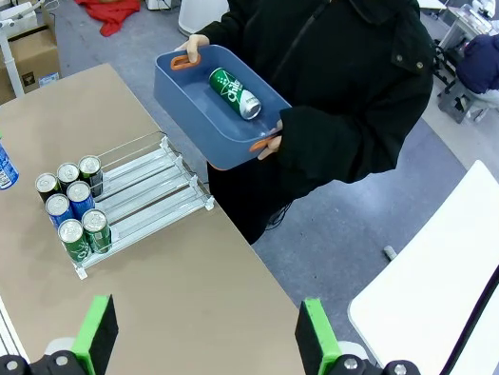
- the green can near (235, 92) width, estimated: 5.3 cm
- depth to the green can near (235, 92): 71.7 cm
